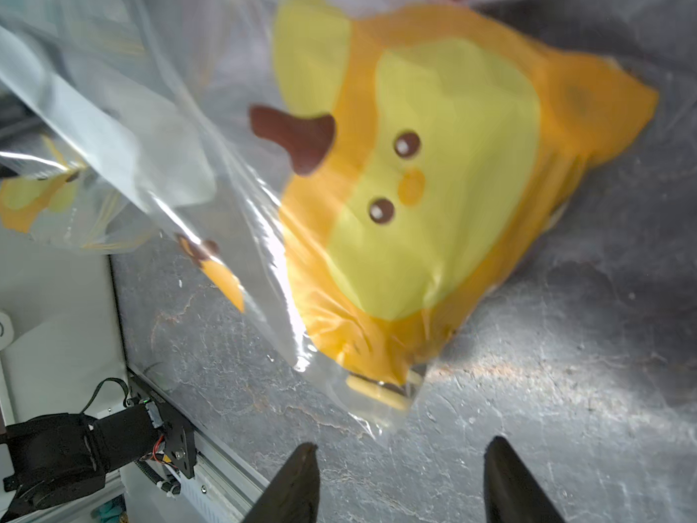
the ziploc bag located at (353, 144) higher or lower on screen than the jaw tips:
Higher
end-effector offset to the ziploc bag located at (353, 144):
Left 13 mm, up 77 mm and forward 38 mm
